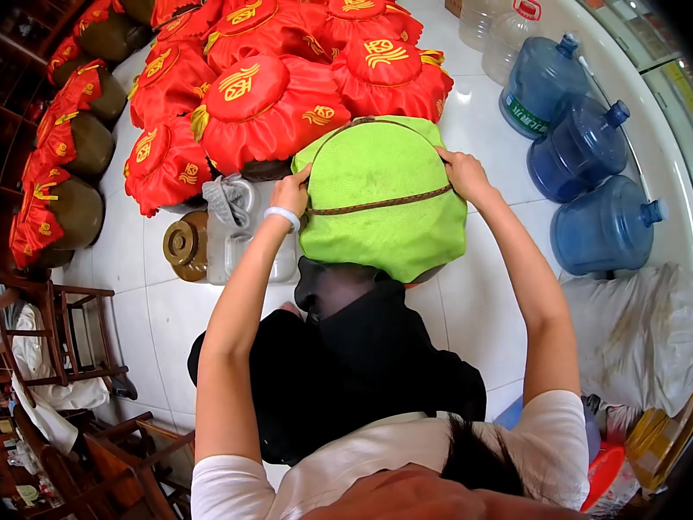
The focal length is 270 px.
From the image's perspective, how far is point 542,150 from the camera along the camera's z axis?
63.4cm

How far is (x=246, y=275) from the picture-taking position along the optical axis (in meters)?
0.333

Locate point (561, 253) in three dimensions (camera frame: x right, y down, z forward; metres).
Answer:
(0.719, -0.022, 0.670)

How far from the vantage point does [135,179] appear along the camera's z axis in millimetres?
595

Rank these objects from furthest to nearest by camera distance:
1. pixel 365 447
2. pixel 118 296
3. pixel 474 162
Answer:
pixel 118 296 > pixel 474 162 > pixel 365 447

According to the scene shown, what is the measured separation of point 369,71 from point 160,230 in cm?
101.2

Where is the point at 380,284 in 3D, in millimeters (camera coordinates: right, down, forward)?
(47, 33, 367)

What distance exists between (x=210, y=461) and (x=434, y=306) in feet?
2.377

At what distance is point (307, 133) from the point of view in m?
0.509

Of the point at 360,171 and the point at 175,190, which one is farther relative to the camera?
the point at 175,190

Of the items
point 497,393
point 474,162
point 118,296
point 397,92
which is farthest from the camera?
point 118,296

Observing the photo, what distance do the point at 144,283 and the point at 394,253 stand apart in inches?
42.79

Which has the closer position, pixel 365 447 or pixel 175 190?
pixel 365 447

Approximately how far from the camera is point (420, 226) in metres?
0.410

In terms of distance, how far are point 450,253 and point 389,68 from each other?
423 millimetres

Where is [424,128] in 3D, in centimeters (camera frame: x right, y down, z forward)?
(15.5, -25.4, 45.5)

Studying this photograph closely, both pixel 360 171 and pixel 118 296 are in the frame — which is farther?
pixel 118 296

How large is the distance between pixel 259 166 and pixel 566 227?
36.41 inches

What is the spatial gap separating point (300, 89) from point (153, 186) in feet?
1.603

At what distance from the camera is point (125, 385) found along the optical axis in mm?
825

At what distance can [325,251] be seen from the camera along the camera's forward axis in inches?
17.49

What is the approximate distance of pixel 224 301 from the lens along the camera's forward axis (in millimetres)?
312

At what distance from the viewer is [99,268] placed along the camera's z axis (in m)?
0.958
